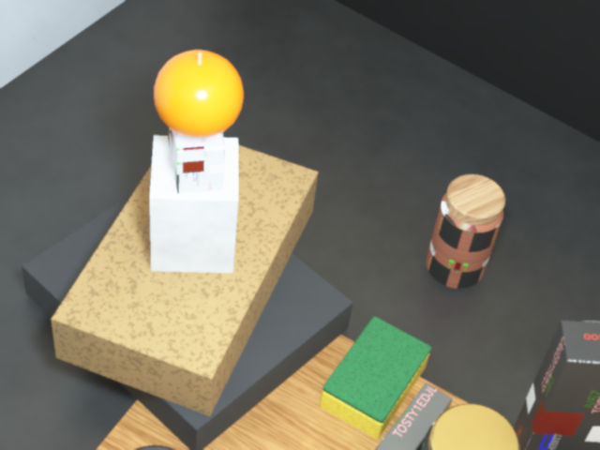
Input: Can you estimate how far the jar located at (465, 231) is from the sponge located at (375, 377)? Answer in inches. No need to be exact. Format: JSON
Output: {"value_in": 7}
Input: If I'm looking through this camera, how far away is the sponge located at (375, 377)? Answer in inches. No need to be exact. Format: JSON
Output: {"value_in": 42}
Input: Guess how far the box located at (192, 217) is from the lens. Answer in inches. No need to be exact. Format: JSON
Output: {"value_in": 39}
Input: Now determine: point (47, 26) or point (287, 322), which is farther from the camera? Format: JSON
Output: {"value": "point (47, 26)"}
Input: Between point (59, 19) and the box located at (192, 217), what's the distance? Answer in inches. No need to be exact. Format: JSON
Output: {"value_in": 19}
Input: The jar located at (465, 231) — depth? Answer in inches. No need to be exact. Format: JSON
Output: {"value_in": 44}
